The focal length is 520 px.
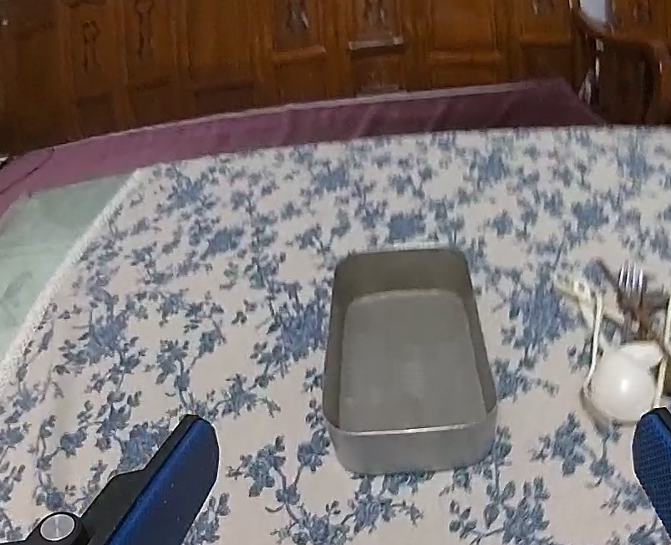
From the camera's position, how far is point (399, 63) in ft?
4.47

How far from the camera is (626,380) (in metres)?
0.35

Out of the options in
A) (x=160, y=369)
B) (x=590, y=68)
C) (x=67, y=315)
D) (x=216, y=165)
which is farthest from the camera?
(x=590, y=68)

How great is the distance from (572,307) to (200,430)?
43.5 cm

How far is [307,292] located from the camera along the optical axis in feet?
1.77

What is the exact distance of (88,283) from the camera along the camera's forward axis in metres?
0.62

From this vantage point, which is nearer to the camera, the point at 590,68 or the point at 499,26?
the point at 590,68

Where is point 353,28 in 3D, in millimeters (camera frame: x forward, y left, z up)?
(1347, -29, 690)

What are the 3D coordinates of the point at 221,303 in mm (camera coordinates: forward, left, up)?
(550, 124, -33)

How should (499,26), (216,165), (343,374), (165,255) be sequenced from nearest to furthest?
1. (343,374)
2. (165,255)
3. (216,165)
4. (499,26)

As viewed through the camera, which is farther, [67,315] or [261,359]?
[67,315]

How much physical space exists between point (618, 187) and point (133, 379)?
2.123 feet

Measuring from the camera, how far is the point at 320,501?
1.135 feet

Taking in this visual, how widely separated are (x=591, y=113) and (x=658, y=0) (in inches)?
21.48

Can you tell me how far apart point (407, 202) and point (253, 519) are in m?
0.45

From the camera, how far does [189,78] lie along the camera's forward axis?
1.45 metres

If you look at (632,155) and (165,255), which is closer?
(165,255)

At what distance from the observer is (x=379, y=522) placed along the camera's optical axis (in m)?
0.33

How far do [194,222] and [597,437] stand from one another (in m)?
0.57

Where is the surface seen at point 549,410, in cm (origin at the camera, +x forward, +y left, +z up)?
(37.2, -16.7, -11.1)

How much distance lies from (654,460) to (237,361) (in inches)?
16.44

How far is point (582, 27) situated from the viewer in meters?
1.17

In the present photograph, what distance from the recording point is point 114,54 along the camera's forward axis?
1.45m
